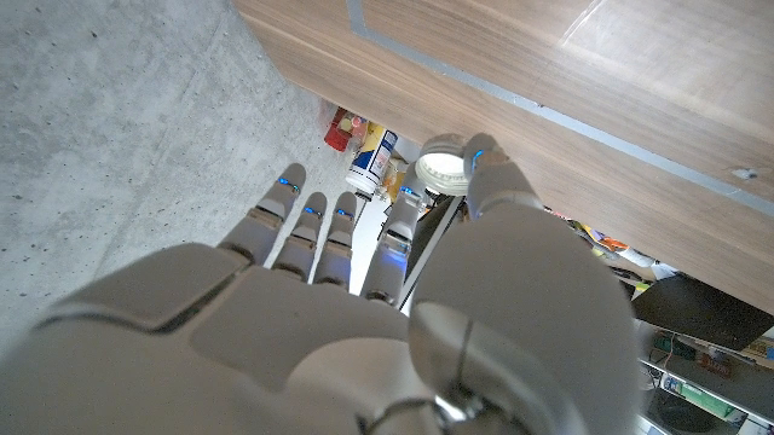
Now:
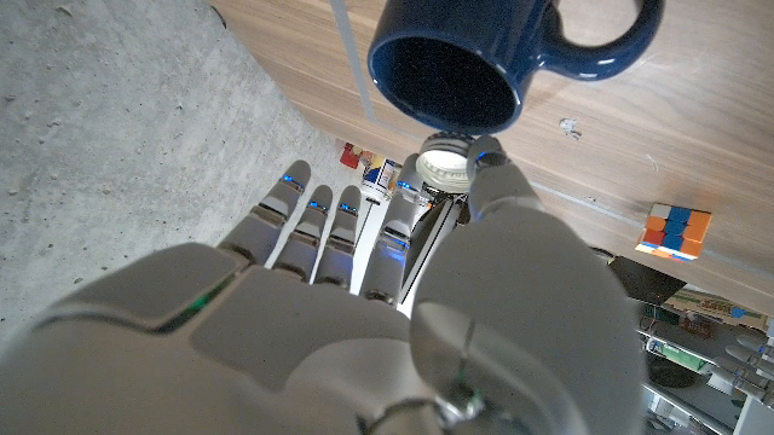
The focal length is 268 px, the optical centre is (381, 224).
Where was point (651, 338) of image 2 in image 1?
[666, 375]
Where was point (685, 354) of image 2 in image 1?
[708, 397]
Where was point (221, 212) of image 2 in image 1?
[106, 167]
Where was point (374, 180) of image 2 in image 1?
[365, 166]
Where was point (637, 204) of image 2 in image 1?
out of view
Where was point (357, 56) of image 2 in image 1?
out of view
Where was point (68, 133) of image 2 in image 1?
out of view
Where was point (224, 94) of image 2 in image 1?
out of view
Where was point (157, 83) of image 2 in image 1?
out of view
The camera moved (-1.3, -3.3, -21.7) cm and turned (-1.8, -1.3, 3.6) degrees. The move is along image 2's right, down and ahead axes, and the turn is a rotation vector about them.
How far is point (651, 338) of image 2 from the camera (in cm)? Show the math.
Match in image 1: (666, 375)
Lens distortion: small, but non-square pixels can throw off triangulation
Depth by eye ≈ 188.2 cm
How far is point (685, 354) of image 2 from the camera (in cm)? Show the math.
Match in image 1: (708, 397)
Lens distortion: small, but non-square pixels can throw off triangulation
Depth by eye ≈ 166.9 cm
